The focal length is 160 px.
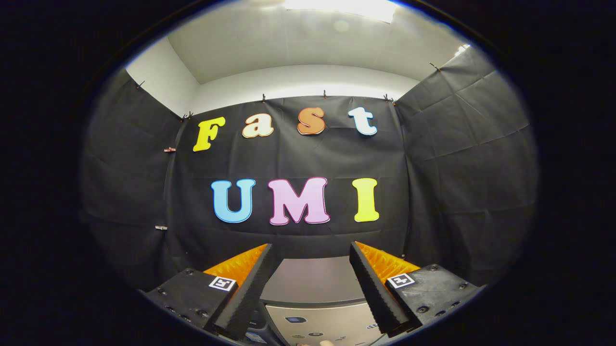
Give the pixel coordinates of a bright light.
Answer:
(341,7)

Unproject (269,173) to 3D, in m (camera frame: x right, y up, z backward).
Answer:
(-0.259, 0.040, -0.933)

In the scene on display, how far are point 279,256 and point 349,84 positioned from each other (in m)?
2.363

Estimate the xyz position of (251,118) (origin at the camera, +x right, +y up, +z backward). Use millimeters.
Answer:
(-459, 528, -1043)

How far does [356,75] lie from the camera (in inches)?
73.57

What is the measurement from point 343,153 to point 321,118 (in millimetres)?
338

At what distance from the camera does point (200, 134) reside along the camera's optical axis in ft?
3.325

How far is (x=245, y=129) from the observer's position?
1.019 m

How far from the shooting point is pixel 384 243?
0.827 metres

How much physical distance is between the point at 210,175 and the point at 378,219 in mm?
1138

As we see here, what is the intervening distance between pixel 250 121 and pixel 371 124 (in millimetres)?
884

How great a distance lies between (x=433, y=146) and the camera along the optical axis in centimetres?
68.3

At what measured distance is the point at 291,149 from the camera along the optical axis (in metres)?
0.976

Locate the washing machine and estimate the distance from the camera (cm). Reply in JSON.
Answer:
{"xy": [313, 281], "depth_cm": 32.6}

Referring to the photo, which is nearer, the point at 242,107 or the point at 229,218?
the point at 229,218

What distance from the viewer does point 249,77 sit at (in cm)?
176.9

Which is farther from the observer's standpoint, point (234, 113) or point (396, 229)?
point (234, 113)

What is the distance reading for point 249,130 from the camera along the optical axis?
1015 mm

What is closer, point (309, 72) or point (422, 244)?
point (422, 244)
